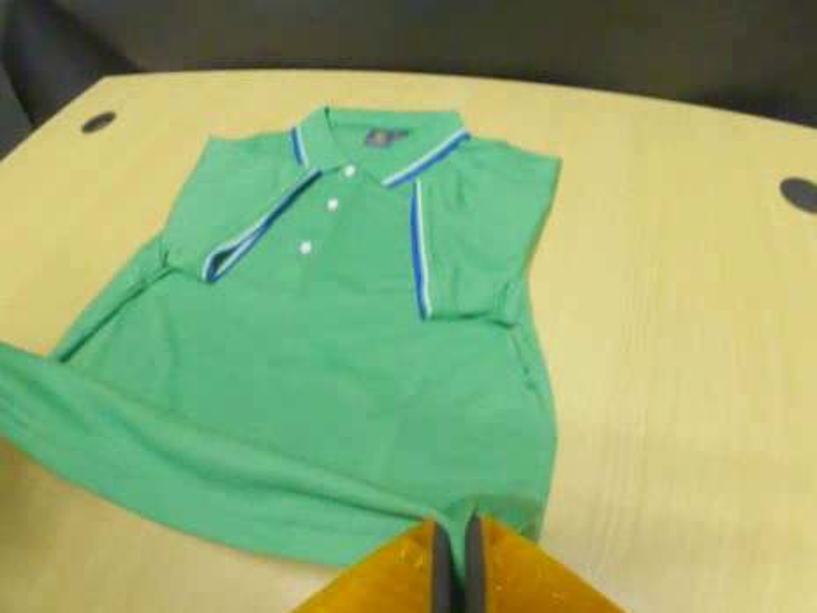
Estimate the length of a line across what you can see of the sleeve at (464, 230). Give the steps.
Actual span: about 9.6 cm
Edge pixels: (414, 227), (539, 236)
Apparent span = sqrt((539 - 414)^2 + (236 - 227)^2) = 125 px
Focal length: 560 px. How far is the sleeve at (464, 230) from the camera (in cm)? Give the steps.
Distance = focal length * actual span / apparent span = 560 * 9.6 / 125 = 43.0 cm
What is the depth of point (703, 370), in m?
0.329
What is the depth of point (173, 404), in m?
0.326
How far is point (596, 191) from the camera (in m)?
0.466
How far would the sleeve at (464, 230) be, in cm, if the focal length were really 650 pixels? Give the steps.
Distance = focal length * actual span / apparent span = 650 * 9.6 / 125 = 49.9 cm
